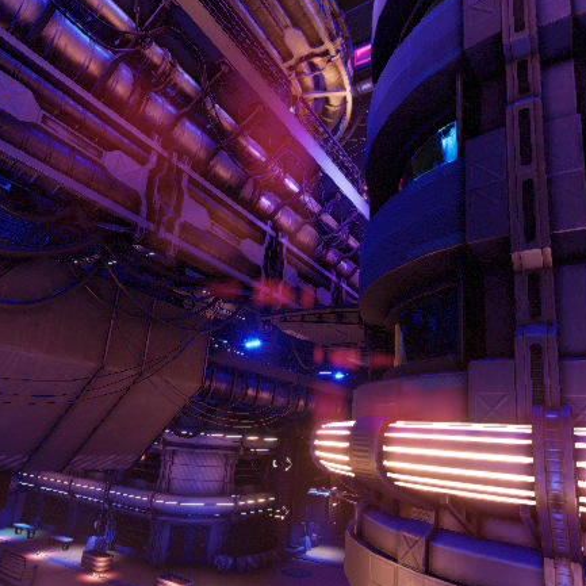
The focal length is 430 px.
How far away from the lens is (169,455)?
3089 cm

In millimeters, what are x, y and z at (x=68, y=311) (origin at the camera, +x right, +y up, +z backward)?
(-6504, -627, -12941)

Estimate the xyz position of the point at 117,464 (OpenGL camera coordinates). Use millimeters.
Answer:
(-6948, -6890, -16989)

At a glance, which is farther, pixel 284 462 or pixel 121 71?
pixel 284 462

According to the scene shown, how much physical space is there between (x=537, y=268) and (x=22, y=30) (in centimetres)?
1112

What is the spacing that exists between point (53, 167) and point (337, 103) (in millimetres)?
14206

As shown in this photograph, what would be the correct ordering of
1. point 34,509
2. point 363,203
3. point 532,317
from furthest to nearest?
point 34,509
point 363,203
point 532,317

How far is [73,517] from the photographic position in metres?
34.6

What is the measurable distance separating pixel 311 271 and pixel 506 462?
50.7 feet

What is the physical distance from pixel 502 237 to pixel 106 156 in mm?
9264

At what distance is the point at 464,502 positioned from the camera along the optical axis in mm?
4514

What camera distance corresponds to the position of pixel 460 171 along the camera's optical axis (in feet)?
19.7

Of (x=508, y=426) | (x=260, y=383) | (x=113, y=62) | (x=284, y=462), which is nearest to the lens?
(x=508, y=426)

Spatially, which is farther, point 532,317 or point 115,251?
point 115,251

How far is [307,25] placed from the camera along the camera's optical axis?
17.3 metres

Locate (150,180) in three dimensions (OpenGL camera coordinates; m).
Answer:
(-3.89, 3.02, -12.50)

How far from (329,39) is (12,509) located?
42685mm

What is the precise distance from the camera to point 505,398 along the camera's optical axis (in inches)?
178

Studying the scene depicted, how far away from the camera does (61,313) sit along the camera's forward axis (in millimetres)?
12779

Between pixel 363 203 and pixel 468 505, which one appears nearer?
pixel 468 505

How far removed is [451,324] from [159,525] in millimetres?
30320

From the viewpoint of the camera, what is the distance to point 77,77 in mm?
10907

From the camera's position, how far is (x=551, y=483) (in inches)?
140
